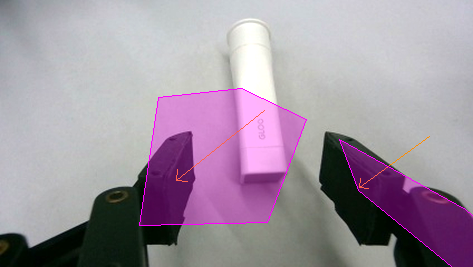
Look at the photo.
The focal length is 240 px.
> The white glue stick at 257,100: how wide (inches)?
0.8
